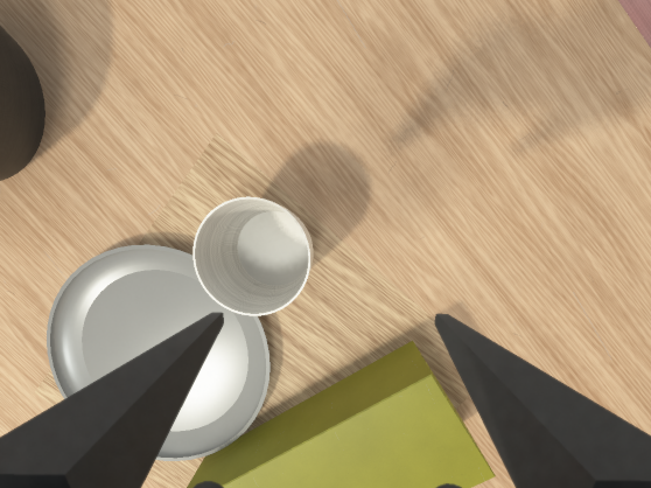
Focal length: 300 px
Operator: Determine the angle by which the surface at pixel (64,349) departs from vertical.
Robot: 63 deg.
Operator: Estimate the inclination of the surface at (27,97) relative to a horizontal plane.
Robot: 70 deg.
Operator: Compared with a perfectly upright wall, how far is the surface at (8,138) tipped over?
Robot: 20 deg.
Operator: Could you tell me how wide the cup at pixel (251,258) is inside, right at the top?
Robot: 7.3 cm.
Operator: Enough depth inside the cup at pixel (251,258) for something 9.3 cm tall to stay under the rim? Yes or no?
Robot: No.
